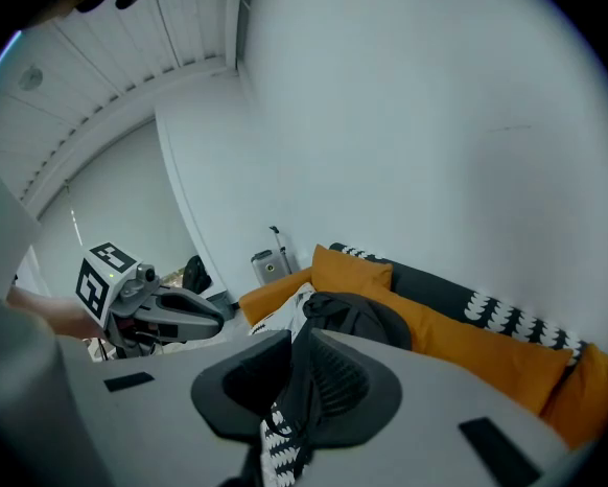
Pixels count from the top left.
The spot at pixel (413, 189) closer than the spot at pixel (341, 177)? yes
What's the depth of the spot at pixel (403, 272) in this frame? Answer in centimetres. 50.3 centimeters
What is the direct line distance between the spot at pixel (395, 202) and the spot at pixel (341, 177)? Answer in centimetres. 32.1 centimeters
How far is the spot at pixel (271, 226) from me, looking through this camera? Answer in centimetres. 178.8 centimeters
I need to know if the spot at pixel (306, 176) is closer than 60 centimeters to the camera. no
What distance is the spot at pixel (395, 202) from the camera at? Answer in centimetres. 50.9 centimeters
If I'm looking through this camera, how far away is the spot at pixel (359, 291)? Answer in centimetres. 49.7 centimeters
